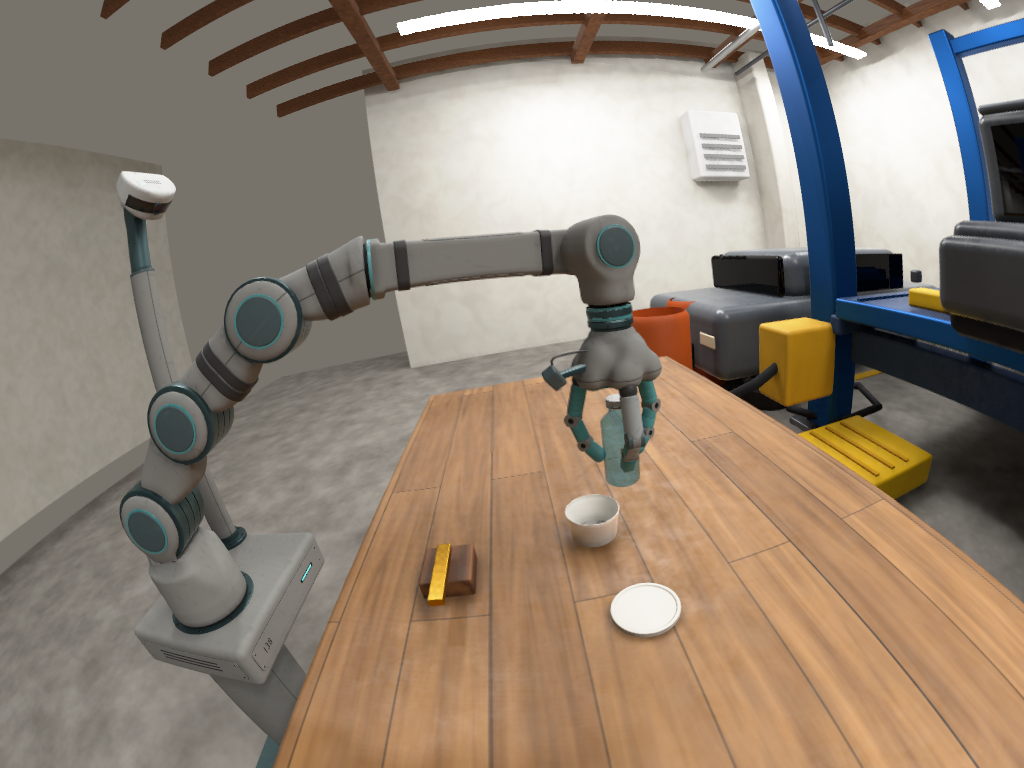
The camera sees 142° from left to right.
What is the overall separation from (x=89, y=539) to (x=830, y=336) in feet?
19.910

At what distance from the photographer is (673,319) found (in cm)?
282.1

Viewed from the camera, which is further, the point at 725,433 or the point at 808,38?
the point at 808,38

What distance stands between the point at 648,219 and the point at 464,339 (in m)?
3.561

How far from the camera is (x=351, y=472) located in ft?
10.098

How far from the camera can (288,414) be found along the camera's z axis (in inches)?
201.09

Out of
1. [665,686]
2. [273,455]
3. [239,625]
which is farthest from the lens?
[273,455]

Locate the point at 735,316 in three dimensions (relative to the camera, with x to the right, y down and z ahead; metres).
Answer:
(1.694, -0.512, 2.799)

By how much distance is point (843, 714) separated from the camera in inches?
9.95

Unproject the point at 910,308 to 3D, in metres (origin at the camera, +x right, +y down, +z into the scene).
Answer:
(2.114, -0.401, 1.446)

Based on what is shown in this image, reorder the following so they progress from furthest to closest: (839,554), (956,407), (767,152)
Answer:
(767,152), (956,407), (839,554)

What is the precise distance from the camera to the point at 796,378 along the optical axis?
83.10 inches

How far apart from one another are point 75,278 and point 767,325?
853.8cm

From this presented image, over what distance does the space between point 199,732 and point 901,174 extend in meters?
9.420

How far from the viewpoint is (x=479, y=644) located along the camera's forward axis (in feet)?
1.687

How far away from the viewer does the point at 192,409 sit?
0.405 m

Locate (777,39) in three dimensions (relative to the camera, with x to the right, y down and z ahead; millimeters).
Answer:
(1706, -2213, 1602)

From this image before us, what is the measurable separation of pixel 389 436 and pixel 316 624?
231.4 centimetres

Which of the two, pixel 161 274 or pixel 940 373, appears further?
pixel 161 274

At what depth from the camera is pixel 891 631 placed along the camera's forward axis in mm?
318

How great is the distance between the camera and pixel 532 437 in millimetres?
1204

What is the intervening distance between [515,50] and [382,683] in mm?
7208

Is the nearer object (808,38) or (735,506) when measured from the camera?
(735,506)
